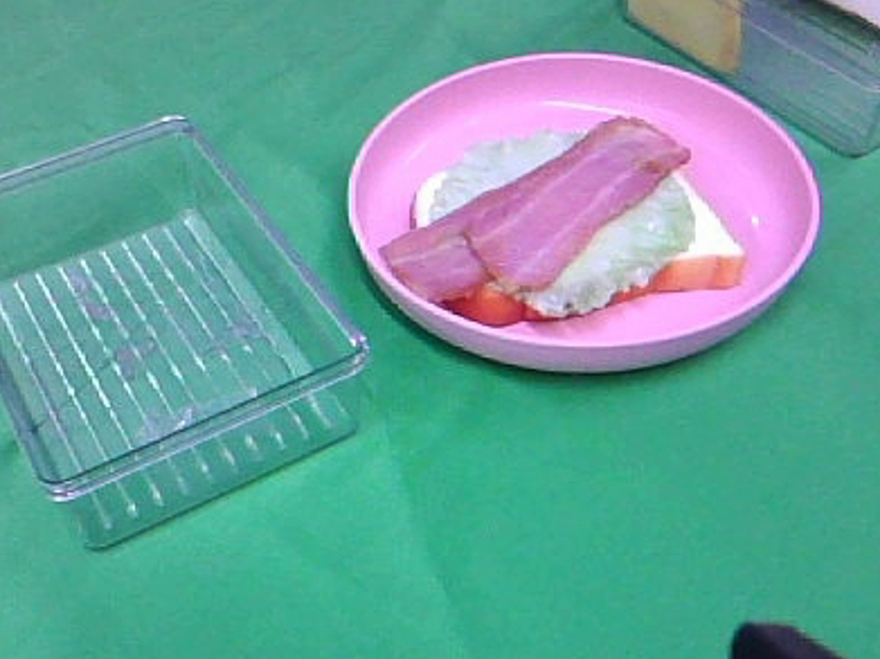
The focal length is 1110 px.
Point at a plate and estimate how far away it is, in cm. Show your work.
Location: (748, 167)
Edges: (349, 212), (818, 212)
Size in pixels = 818 - 349 = 469 px
Real size: about 20.7 cm
Depth = focal length * real size / size in pixels = 1110 * 20.7 / 469 = 49.0 cm
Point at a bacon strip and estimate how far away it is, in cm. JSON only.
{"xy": [514, 239], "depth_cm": 48.9}
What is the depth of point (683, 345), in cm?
45.9
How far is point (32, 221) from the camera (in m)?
0.529
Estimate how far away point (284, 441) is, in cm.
44.6
